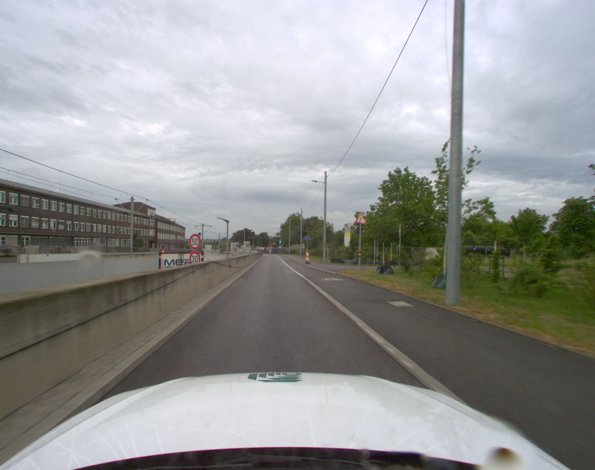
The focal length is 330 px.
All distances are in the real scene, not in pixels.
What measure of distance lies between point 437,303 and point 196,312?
6.10 m

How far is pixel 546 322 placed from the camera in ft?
22.0

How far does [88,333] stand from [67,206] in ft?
270

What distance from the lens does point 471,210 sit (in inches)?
486

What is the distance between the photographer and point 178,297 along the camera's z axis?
7.67 metres

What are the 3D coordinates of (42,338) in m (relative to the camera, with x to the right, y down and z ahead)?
(-2.53, 1.01, 2.97)

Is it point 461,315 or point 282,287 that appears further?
point 282,287

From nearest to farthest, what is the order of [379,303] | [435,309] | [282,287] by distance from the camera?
[435,309]
[379,303]
[282,287]

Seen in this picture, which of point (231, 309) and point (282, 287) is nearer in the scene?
point (231, 309)

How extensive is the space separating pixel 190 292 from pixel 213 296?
2.99 feet

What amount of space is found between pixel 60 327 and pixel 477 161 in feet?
45.3

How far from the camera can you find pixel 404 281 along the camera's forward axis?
48.2 feet

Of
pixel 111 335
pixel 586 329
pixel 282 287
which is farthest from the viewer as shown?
pixel 282 287

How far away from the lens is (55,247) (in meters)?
59.4

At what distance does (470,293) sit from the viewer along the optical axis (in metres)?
11.2

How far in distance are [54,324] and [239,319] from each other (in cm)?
416

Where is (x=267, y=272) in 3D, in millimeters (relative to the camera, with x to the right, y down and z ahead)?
(-2095, 2498, 21584)

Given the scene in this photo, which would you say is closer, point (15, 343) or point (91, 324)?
point (15, 343)

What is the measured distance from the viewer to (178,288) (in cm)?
764

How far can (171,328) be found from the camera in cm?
573

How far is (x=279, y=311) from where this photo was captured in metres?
8.12

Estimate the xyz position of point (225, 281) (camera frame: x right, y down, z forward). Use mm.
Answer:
(-3323, 2070, 14519)

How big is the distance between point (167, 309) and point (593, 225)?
88.5 m
